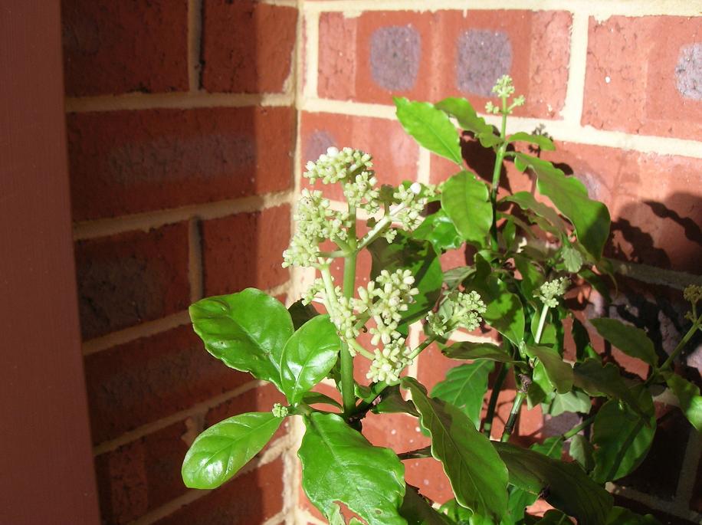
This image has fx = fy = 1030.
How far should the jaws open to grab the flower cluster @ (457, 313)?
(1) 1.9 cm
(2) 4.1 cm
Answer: 2
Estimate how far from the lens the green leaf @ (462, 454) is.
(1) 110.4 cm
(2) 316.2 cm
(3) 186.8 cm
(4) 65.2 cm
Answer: 4
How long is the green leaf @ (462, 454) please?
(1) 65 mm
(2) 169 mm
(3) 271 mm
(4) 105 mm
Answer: 4
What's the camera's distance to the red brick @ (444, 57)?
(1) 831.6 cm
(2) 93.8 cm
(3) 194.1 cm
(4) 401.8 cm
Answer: 2
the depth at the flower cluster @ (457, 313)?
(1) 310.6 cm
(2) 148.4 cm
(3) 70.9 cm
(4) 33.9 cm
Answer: 3
